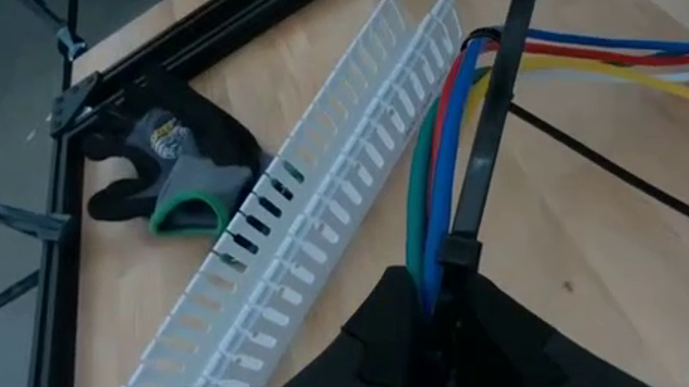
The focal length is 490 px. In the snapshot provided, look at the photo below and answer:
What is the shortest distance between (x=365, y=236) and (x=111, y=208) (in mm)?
212

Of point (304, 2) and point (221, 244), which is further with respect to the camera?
point (304, 2)

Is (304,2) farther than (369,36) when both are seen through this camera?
Yes

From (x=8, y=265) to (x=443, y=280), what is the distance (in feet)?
7.101

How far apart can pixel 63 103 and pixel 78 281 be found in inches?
8.70

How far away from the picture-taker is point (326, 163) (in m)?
0.337

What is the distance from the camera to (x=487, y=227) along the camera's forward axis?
27.0 cm

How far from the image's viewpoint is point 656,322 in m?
0.206

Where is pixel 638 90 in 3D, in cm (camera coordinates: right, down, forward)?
(17.2, -6.1, 26.7)

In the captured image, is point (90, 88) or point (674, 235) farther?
point (90, 88)

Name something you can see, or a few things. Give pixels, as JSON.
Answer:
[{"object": "ziptie", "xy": [490, 111]}, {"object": "cables", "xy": [429, 217]}]

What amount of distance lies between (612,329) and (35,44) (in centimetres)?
327.7

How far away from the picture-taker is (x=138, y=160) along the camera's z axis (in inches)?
15.99

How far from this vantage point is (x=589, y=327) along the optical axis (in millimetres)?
219

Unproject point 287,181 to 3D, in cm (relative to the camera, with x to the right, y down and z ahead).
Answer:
(-3.5, -0.7, 31.7)

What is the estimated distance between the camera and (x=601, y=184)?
0.822 ft

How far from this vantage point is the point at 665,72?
0.264 meters

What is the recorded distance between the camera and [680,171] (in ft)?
0.768
